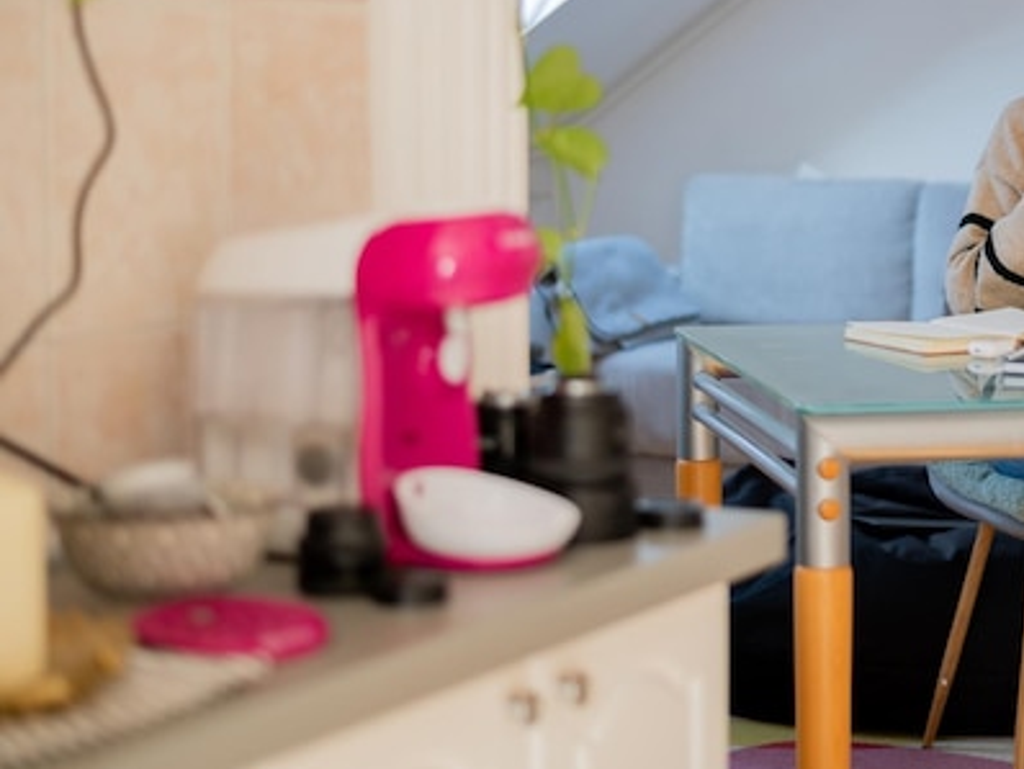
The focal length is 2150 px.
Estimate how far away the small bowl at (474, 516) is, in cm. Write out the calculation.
Edge pixels: (392, 487), (578, 529)
Real size ≈ 11.5 cm
Size in pixels = √((578 − 392)² + (529 − 487)²) = 191 px
Depth = focal length × real size ÷ size in pixels = 2150 × 11.5 ÷ 191 = 129.5 cm
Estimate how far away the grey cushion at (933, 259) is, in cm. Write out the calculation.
Edge pixels: (945, 181), (919, 319)
Real size ≈ 32.1 cm
Size in pixels = √((945 − 919)² + (319 − 181)²) = 140 px
Depth = focal length × real size ÷ size in pixels = 2150 × 32.1 ÷ 140 = 493.0 cm
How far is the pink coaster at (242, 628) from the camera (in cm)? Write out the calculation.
Edge pixels: (134, 618), (329, 638)
Real size ≈ 10.2 cm
Size in pixels = √((329 − 134)² + (638 − 618)²) = 196 px
Depth = focal length × real size ÷ size in pixels = 2150 × 10.2 ÷ 196 = 111.9 cm
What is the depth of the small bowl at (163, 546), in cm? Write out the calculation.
Edge pixels: (61, 550), (269, 532)
Real size ≈ 11.6 cm
Size in pixels = √((269 − 61)² + (550 − 532)²) = 209 px
Depth = focal length × real size ÷ size in pixels = 2150 × 11.6 ÷ 209 = 119.3 cm
